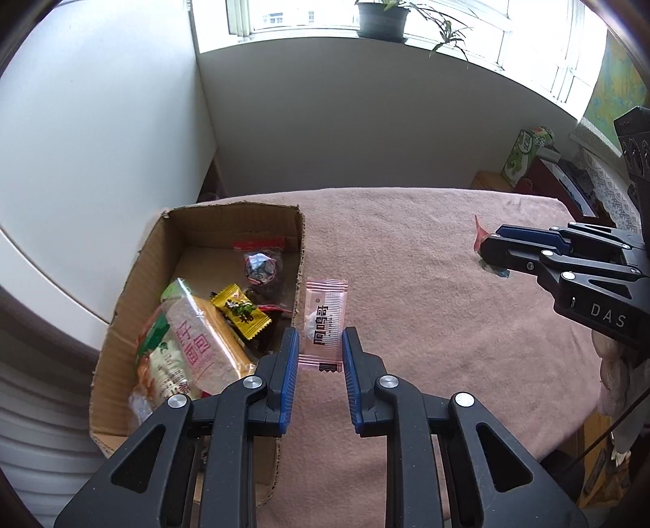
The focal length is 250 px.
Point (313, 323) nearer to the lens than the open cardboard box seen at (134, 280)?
yes
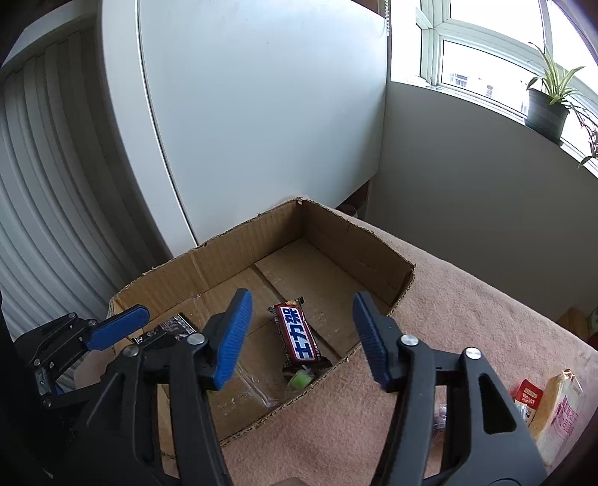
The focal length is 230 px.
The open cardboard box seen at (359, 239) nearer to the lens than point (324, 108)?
yes
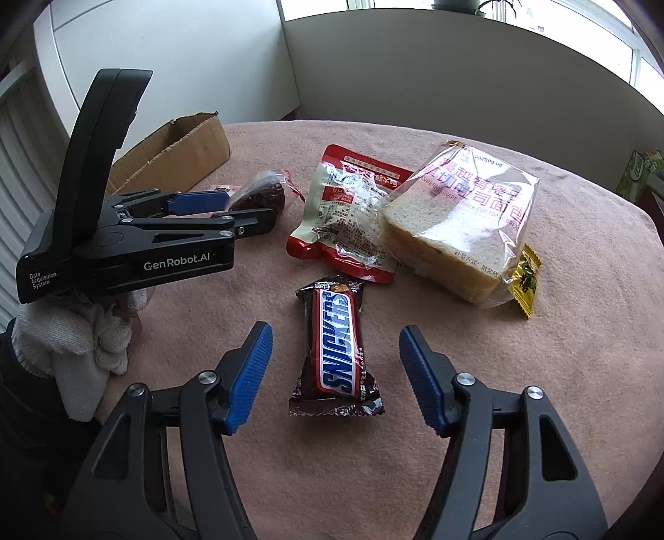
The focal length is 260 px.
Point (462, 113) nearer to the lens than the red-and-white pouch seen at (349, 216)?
no
